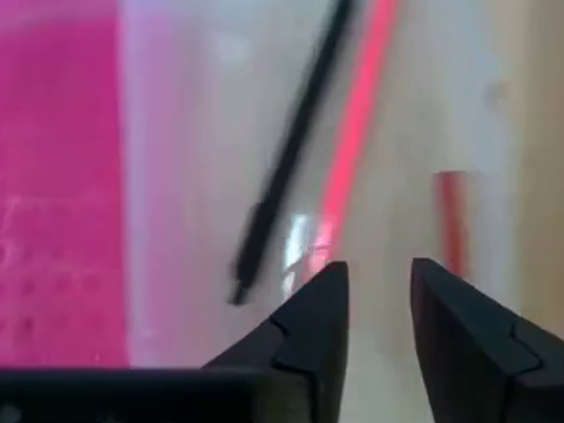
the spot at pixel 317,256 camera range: 19.5 cm
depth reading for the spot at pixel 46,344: 23.3 cm
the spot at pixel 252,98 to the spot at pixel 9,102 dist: 13.0 cm
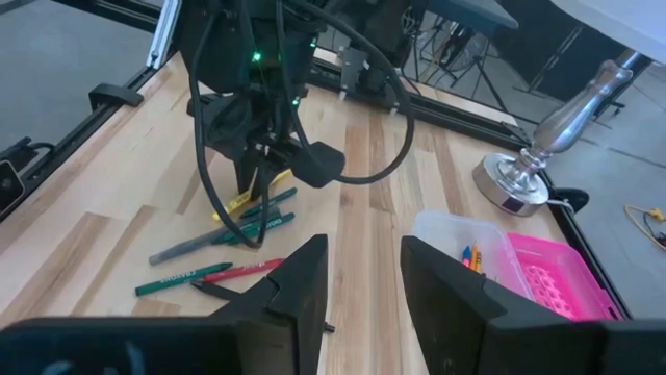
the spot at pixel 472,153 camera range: 67.3 cm
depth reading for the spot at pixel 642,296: 199.0 cm
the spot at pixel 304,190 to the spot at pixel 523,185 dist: 37.7 cm
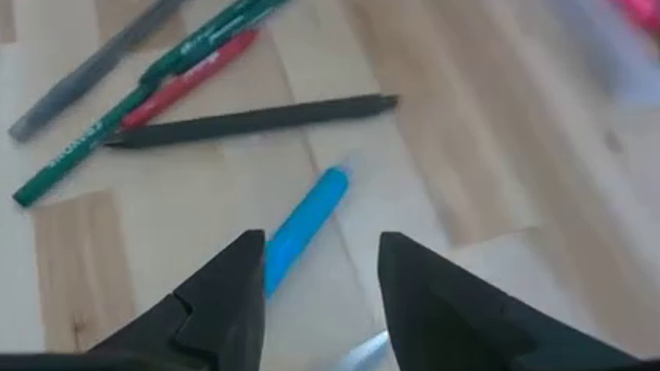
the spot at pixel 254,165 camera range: 24.0 cm
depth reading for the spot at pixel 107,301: 20.8 cm
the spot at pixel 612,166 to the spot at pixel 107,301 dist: 24.3 cm
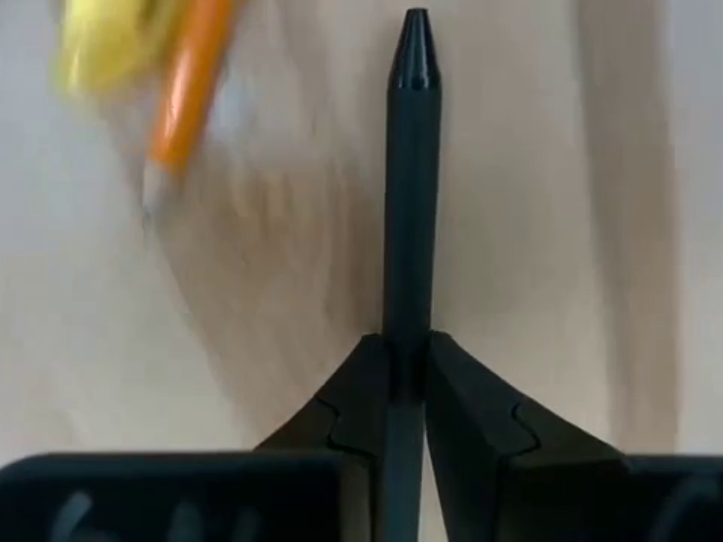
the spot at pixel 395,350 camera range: 10.1 cm
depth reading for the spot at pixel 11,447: 13.1 cm
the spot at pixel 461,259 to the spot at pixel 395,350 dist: 2.4 cm
